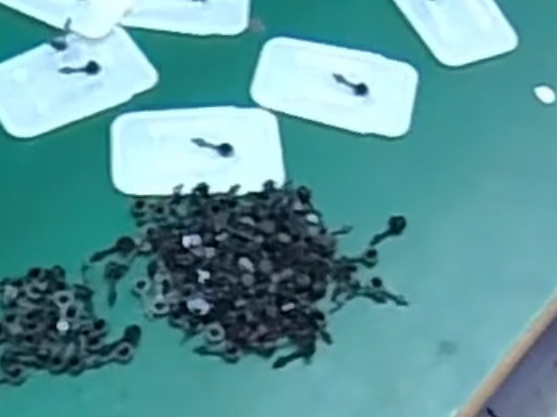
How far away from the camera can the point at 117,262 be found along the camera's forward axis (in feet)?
1.27

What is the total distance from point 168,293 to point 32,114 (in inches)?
4.14

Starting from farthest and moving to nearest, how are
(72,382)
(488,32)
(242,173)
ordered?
(488,32) → (242,173) → (72,382)

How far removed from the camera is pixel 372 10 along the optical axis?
0.48 meters

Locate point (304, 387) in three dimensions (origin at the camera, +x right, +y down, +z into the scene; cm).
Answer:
(1.0, 6.6, 37.0)

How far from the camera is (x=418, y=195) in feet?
1.39

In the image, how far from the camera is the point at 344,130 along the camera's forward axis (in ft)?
1.44

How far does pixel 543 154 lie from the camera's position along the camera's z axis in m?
0.45

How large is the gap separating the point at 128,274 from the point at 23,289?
0.04 m

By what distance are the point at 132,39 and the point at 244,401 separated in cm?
18.0

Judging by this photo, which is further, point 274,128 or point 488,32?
point 488,32

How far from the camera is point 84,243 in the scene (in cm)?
39.2

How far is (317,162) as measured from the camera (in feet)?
1.40

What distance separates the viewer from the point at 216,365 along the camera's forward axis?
37.2 centimetres

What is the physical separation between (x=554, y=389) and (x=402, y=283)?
0.29 m

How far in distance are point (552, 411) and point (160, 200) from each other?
1.164 feet

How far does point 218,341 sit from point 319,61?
147 mm

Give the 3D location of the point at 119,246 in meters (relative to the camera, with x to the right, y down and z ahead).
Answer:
(-0.063, 0.015, 0.392)

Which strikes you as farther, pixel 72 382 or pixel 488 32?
pixel 488 32

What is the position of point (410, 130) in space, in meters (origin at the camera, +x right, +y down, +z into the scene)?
(0.058, -0.034, 0.443)

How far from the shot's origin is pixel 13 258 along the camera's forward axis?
38.6cm

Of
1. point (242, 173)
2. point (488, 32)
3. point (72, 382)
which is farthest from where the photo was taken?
point (488, 32)
